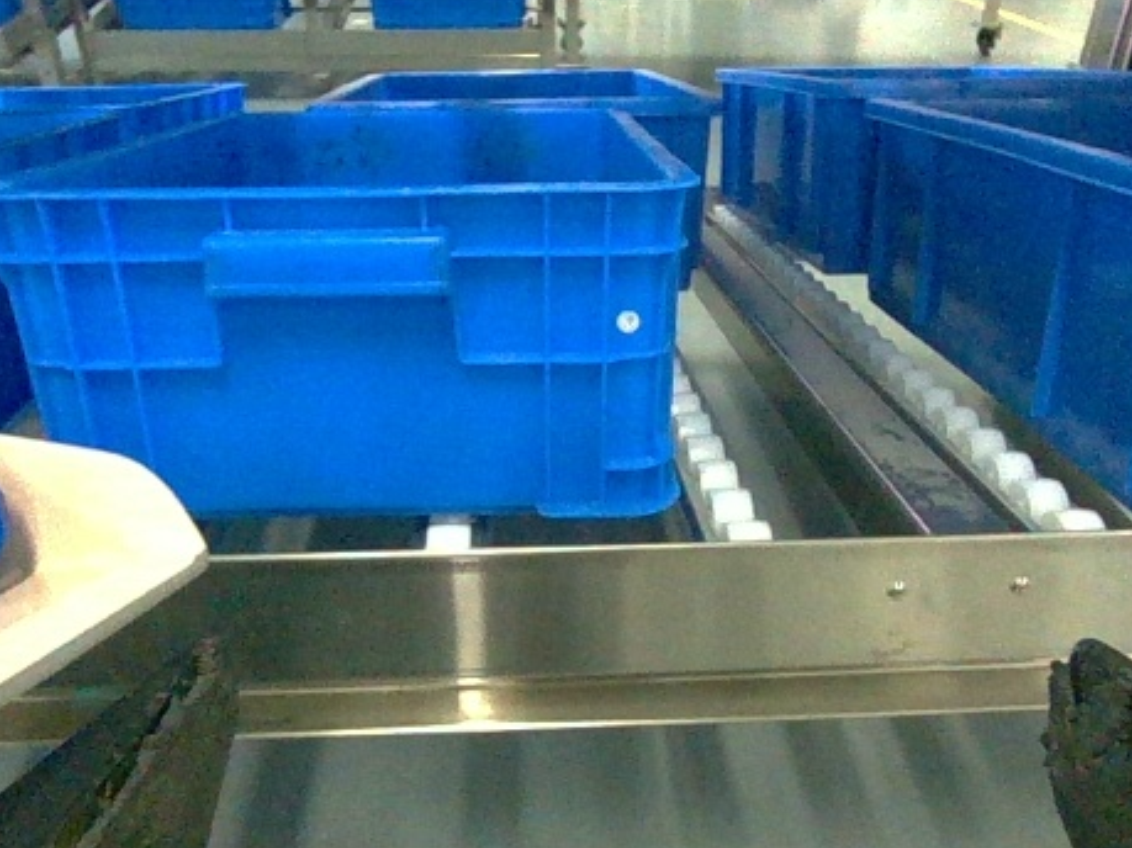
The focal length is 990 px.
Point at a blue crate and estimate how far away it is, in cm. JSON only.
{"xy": [348, 309], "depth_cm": 43.9}
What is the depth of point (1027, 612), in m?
0.46
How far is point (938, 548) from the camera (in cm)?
43.7
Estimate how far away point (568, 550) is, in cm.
42.5
